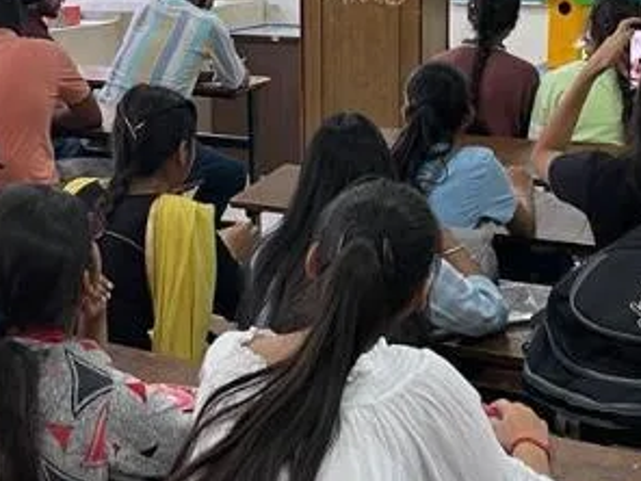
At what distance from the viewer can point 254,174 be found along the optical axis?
20.7ft

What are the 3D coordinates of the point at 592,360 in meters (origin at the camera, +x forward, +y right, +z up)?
(2.75, 0.45, -0.20)

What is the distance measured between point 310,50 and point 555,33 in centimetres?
96

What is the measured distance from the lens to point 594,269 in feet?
9.14

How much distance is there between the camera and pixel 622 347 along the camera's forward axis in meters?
2.73

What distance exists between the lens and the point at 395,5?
599cm

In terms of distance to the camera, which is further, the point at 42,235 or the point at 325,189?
the point at 325,189

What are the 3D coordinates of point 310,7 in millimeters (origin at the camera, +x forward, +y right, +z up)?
(6120, -37, 882)

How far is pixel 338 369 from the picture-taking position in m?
1.78

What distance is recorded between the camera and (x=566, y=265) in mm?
4084

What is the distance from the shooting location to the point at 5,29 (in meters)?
4.56

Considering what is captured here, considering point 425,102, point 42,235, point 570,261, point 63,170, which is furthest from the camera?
point 63,170

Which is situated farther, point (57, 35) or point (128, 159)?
point (57, 35)

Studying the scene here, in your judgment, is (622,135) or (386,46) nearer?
(622,135)

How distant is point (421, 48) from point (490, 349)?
3.19 m

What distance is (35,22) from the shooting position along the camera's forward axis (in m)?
5.35

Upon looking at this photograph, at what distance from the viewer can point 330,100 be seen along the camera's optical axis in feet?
20.3

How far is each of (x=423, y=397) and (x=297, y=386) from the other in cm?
14

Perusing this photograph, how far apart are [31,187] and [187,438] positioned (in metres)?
0.36

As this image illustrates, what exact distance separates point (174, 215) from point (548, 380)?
0.73 metres

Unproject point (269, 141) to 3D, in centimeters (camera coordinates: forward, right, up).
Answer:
(763, -24, 46)

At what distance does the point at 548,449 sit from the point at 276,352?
0.48 meters

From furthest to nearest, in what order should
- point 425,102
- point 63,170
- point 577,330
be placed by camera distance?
point 63,170, point 425,102, point 577,330
